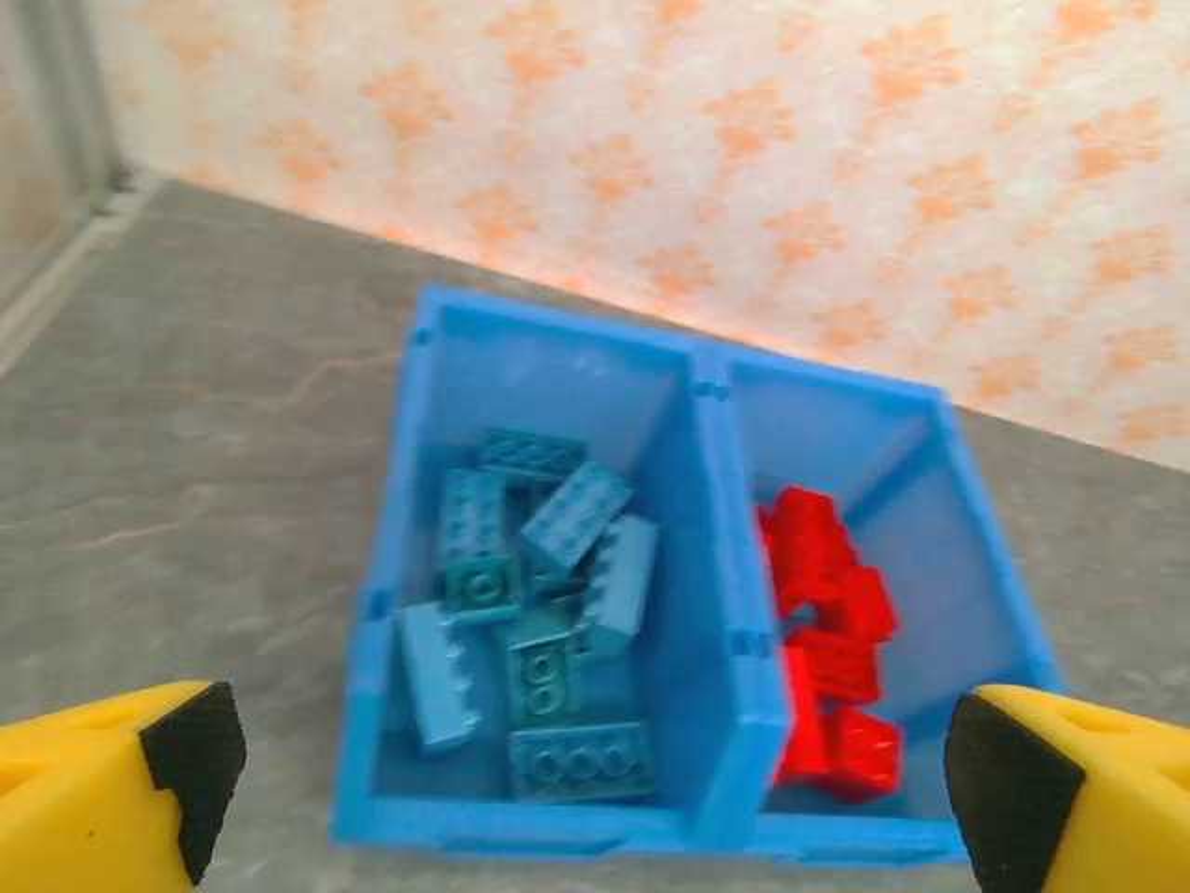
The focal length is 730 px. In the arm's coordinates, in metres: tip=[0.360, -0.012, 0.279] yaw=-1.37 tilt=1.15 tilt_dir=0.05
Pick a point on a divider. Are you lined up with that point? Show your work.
Divider: pixel (722, 540)
Spot straight below the gripper: below the picture
Offset right in the picture ~ 0.107 m
Offset up in the picture ~ 0.135 m
Picture right, in the arm's axes = (cos(yaw), sin(yaw)) = (cos(-1.37), sin(-1.37)) = (0.199, -0.980)
Picture up, in the arm's axes = (-sin(yaw), cos(yaw)) = (0.980, 0.199)
Move = offset right * picture right + offset up * picture up = 0.107 * (0.199, -0.980) + 0.135 * (0.980, 0.199) = (0.154, -0.078) m
Goal = tip + move = (0.360, -0.012) + (0.154, -0.078) = (0.514, -0.090) m
Distance to move = sqrt(0.154**2 + (-0.078)**2) = 0.173 m
Lined up (within 0.02 m)? 0.173 >= 0.02, so no
